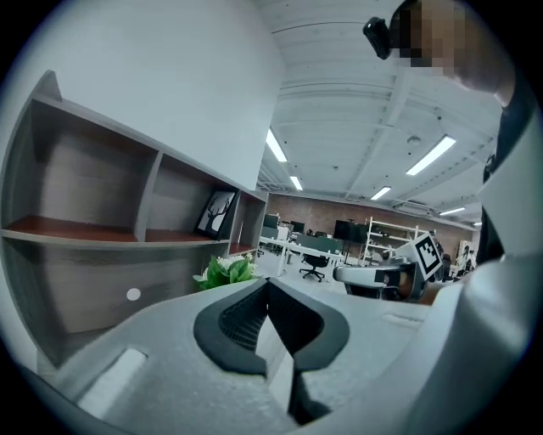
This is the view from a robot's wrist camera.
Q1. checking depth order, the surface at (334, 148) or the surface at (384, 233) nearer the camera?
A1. surface at (334, 148)

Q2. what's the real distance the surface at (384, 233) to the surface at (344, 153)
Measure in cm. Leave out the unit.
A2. 339

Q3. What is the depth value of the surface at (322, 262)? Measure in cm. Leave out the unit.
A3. 272

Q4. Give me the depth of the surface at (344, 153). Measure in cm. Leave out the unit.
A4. 243

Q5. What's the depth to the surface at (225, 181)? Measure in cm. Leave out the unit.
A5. 42

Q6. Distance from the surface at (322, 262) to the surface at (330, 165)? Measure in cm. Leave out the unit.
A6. 249

